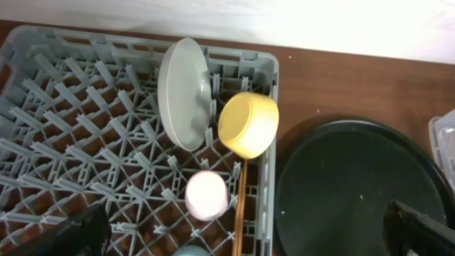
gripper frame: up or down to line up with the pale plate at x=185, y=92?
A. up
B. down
B. down
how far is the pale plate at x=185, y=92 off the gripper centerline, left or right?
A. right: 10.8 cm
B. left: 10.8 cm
B. left: 10.8 cm
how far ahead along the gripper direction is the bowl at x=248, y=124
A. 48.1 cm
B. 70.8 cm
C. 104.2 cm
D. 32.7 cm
D. 32.7 cm
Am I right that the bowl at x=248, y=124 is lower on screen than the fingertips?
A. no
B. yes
A. no
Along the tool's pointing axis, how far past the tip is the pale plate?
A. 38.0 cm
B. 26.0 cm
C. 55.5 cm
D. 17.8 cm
A. 38.0 cm
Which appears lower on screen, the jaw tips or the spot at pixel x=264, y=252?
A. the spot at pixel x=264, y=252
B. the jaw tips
A. the spot at pixel x=264, y=252
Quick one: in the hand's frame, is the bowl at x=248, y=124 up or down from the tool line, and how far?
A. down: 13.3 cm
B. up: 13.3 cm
A. down: 13.3 cm
